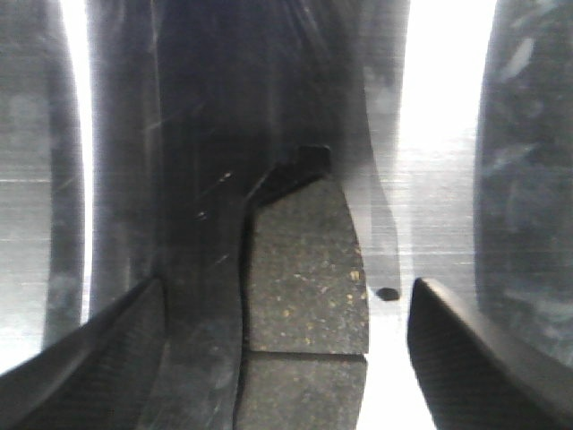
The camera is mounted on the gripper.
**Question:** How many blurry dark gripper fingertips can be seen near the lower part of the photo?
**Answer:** There are two, one on the left and one on the right.

**Question:** How far does the point near (448, 134) lie from the point of view of this shot, in centimetres?
**Answer:** 14.0 centimeters

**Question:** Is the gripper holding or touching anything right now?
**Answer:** It doesn't appear to be holding anything, though the blur makes it hard to tell whether the fingertips touch the surface.

**Question:** Tell me how much more distant the surface at (291, 73) is than the surface at (75, 389). Use centimetres.
**Answer:** 6.0 centimeters

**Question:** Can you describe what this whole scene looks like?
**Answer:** This is a close view of a shiny, grey, metallic-looking surface with bright vertical streaks and thin dark lines running across it. A dark grey, speckled shape with a rounded top extends up from the bottom edge near the middle. Blurry dark shapes that look like gripper fingertips show at the lower left and right.

